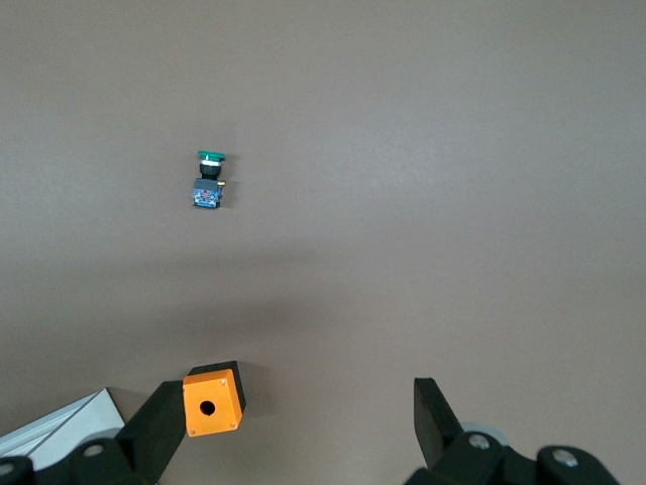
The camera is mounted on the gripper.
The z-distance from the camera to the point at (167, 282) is 591 millimeters.
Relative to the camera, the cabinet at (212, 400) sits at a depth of 548 millimeters.
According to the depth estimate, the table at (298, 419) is 617 millimeters from the camera.
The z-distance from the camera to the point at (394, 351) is 600 millimeters.
